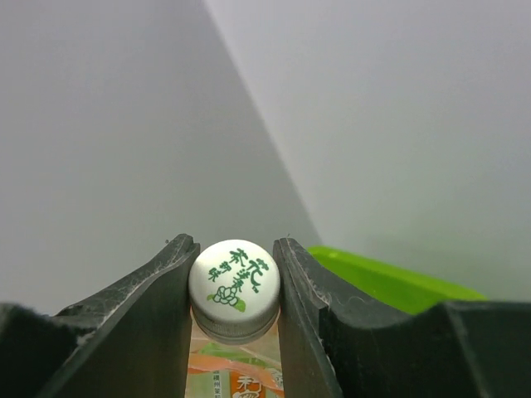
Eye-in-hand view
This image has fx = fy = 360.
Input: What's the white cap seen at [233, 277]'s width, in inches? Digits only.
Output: 1.1
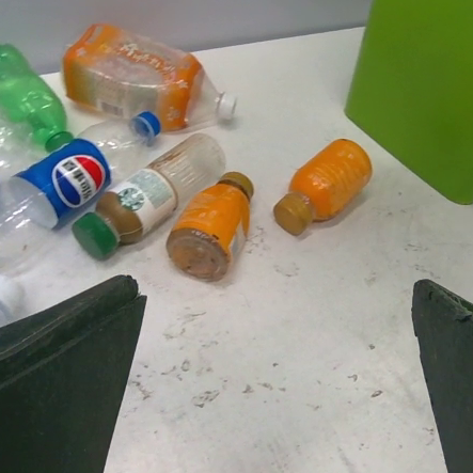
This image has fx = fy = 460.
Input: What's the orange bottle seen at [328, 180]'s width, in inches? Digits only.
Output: 2.4
